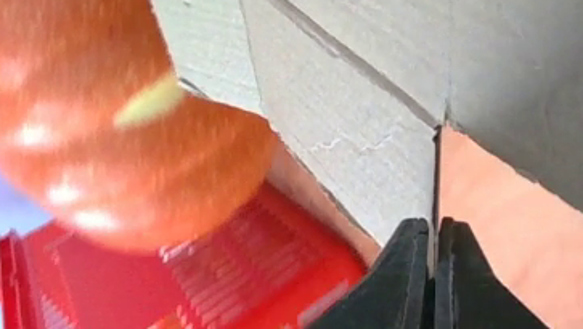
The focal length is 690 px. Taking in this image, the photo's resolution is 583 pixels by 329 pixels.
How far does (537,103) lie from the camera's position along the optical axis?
0.115m

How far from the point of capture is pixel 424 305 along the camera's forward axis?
0.096 meters

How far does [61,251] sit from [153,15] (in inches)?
17.93

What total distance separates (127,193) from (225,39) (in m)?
0.090

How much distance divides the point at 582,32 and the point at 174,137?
0.733 feet

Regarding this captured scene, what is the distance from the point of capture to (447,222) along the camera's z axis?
0.440 ft

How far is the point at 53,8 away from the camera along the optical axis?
10.81 inches

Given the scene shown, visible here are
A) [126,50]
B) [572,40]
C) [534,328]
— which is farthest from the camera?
[126,50]

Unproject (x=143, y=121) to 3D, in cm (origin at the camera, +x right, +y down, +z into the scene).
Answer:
(-5.7, -1.8, 29.4)

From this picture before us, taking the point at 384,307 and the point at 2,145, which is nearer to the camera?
the point at 384,307

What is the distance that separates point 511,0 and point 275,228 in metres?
0.456

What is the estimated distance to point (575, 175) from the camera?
0.368ft

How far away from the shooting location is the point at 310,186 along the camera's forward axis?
0.508 m

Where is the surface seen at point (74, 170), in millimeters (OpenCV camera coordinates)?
(-86, 2, 303)

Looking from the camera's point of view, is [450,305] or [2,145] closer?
[450,305]

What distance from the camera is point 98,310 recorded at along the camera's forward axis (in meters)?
0.561

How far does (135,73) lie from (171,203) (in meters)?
0.065

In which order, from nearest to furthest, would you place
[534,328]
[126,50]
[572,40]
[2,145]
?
[534,328]
[572,40]
[126,50]
[2,145]

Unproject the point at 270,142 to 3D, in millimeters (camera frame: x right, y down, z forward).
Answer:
(-9, -11, 352)

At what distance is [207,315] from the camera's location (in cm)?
49.5

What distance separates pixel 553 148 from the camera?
0.377ft

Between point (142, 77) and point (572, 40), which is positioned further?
point (142, 77)

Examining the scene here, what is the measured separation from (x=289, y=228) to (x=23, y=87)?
0.296 meters
